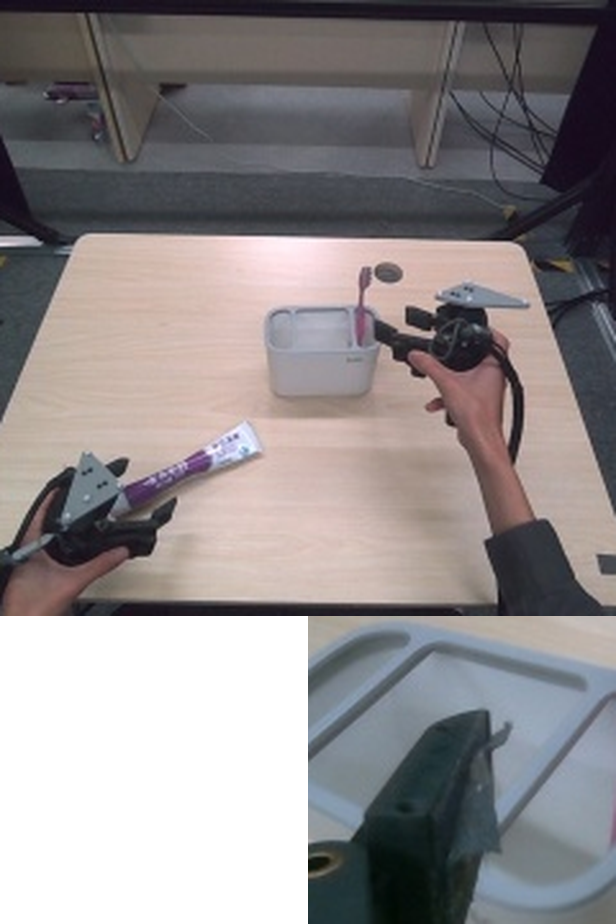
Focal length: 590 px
Given the grey holder located at (382,725) and the spot at pixel (522,884), return the one farther from the camera. Reply in plain English.
Answer:
That's the grey holder located at (382,725).
The spot at pixel (533,668) is how far from the camera? Reply in plain English.
Answer:
The spot at pixel (533,668) sits about 18.8 cm away.
Could you check which is nearer to the camera, the spot at pixel (366,752) or the spot at pixel (609,865)? Reply in plain English.
Answer:
The spot at pixel (609,865) is nearer.
How much is the distance from the spot at pixel (533,668) to the grey holder located at (382,725)? Reply in plain English.
Answer:
It comes to 5.9 cm.
Based on this photo, what's the distance between the spot at pixel (366,752) and the spot at pixel (609,865)? Reply in plain English.
Answer:
roughly 11.0 cm
